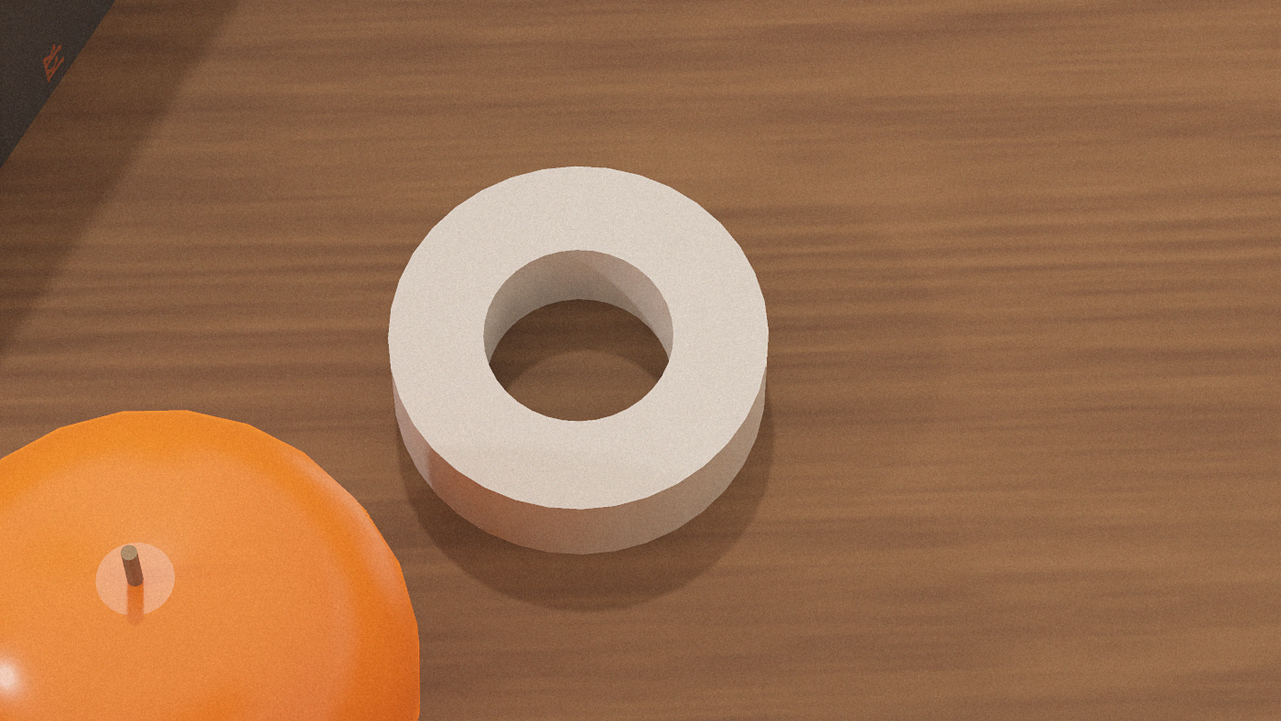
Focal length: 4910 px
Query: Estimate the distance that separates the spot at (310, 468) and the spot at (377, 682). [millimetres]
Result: ~37 mm
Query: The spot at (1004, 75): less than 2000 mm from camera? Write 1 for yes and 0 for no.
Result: 1
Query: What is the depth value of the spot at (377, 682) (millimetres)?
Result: ~757 mm
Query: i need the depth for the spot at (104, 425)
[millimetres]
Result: ~768 mm
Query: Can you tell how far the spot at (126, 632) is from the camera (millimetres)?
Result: ~740 mm
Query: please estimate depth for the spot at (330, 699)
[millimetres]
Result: ~749 mm
